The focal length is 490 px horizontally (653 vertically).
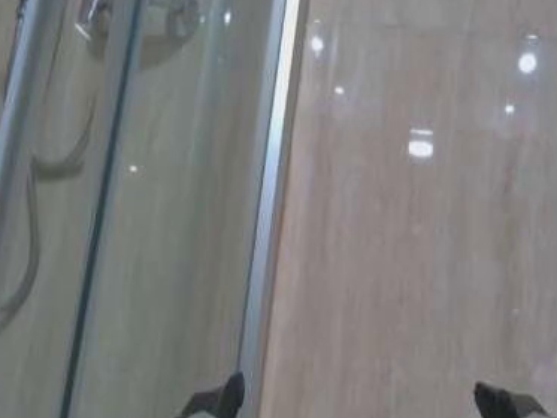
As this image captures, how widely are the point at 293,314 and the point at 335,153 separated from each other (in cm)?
18.3

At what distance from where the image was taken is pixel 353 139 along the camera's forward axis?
0.686 m

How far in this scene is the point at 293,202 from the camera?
0.680m

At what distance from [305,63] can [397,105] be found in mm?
151

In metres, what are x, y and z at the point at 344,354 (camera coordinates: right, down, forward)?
(0.082, 0.140, 0.602)

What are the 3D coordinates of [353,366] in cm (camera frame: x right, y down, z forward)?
(9.3, 15.0, 59.5)

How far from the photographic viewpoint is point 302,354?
614mm

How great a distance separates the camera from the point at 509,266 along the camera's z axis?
0.590 metres

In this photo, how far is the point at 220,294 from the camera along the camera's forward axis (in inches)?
25.27

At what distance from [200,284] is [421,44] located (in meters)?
0.416

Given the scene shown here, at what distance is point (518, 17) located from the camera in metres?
0.694

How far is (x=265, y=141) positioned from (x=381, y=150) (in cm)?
16.7

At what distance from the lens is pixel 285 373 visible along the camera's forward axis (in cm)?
61.2

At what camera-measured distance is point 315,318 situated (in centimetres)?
62.4

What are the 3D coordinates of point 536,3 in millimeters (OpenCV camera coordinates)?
(389, -235, 694)

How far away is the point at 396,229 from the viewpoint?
25.02 inches

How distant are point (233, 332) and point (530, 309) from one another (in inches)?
15.38

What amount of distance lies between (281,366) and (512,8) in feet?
1.727
